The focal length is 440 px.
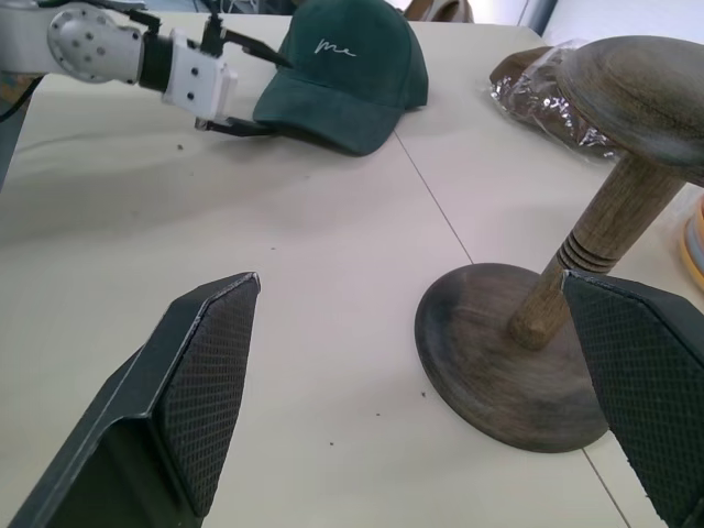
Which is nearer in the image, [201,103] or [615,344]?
[615,344]

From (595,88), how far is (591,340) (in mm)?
136

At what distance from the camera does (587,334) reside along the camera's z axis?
92mm

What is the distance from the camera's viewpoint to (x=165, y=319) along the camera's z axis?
0.07 m

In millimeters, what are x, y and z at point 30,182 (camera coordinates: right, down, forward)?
(-283, -74, 383)

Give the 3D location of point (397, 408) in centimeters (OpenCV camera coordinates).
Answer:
(3.4, 9.6, 28.6)

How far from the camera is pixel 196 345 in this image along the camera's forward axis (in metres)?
0.07

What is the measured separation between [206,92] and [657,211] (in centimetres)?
33.2

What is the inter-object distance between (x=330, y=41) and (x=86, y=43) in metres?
0.24

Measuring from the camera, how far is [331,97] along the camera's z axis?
0.47 meters

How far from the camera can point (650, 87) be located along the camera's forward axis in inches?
6.92

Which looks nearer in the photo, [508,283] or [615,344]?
[615,344]

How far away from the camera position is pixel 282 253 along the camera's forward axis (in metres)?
0.36

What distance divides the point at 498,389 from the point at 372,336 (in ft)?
0.31

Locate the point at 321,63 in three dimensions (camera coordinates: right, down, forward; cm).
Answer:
(-2.6, -22.1, 47.3)

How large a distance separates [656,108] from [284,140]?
1.223 ft

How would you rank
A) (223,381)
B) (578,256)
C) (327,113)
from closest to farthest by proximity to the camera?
(223,381) < (578,256) < (327,113)

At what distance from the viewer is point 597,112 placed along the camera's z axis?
0.559 feet

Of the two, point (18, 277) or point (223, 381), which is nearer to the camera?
point (223, 381)

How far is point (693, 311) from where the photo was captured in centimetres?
7.3

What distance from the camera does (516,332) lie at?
30.8 centimetres

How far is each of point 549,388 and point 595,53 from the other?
0.691 feet

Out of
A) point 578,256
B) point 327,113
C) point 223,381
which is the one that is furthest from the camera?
point 327,113
